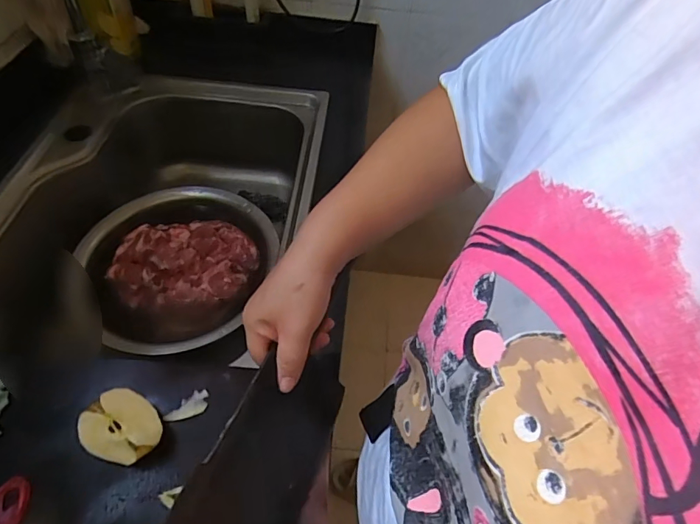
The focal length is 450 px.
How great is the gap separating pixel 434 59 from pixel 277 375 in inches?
32.91

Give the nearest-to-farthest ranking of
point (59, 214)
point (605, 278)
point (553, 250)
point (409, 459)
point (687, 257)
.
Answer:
point (687, 257), point (605, 278), point (553, 250), point (409, 459), point (59, 214)

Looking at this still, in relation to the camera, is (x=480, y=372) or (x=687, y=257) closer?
(x=687, y=257)

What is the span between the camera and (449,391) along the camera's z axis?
22.8 centimetres

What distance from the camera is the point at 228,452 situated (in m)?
0.332

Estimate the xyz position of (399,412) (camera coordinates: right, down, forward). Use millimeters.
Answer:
(36, 109, 324)

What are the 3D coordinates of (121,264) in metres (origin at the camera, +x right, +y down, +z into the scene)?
(-0.350, 0.004, 0.688)

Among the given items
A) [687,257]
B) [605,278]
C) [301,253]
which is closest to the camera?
[687,257]

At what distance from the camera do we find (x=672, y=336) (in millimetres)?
161

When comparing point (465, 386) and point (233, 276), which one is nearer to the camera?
point (465, 386)

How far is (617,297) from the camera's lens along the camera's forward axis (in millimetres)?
181

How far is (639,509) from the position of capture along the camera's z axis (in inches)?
6.05

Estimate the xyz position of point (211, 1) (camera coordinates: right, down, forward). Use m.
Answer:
(-0.288, -0.545, 0.939)

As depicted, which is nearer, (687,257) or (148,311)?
(687,257)

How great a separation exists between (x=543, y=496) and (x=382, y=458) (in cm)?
22.5

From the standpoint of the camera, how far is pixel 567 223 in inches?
8.22

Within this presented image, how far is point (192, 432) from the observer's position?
0.422 meters

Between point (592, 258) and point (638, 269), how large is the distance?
19 mm

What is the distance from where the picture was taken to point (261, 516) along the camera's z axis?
0.358 m

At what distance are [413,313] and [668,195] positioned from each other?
1.324 meters

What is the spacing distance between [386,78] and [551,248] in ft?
2.719

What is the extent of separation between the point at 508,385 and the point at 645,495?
60 mm

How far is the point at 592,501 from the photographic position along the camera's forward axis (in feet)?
0.539
